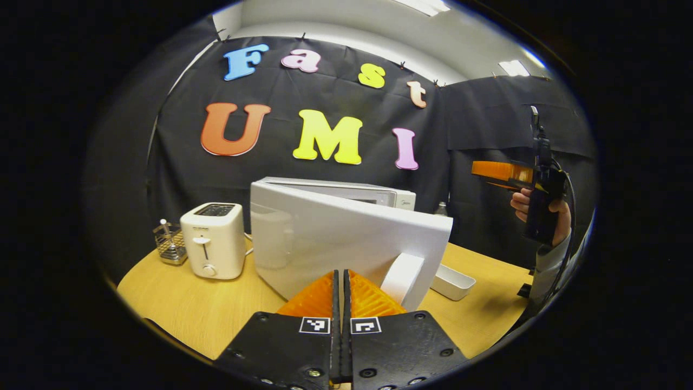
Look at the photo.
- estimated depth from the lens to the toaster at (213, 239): 262 mm
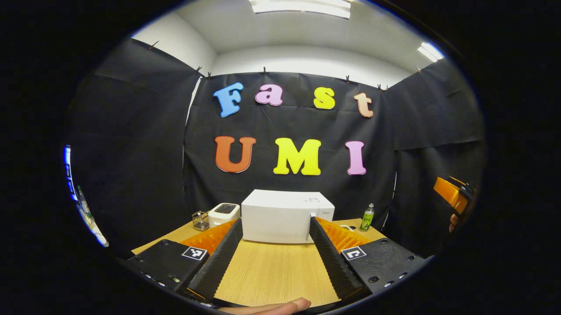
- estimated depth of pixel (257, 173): 983 mm
